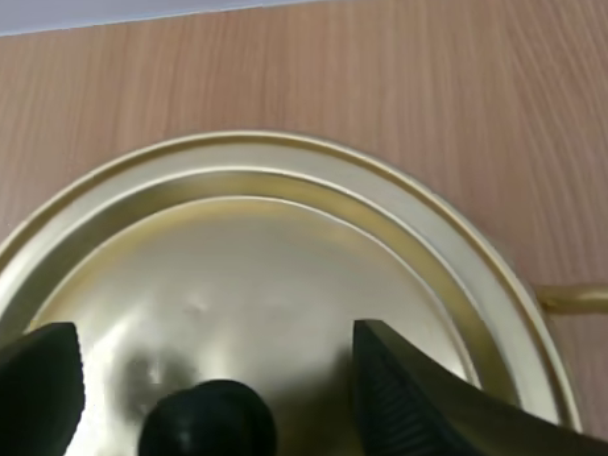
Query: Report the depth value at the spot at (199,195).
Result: approximately 15.1 centimetres
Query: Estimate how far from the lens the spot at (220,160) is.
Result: approximately 15.0 centimetres
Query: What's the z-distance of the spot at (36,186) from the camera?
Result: approximately 24.4 centimetres
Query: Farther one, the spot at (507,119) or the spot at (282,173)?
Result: the spot at (507,119)
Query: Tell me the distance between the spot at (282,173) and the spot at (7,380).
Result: approximately 8.7 centimetres
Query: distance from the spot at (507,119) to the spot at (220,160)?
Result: approximately 13.3 centimetres
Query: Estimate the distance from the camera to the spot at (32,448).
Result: approximately 9.5 centimetres
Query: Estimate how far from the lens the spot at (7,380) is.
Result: approximately 8.8 centimetres
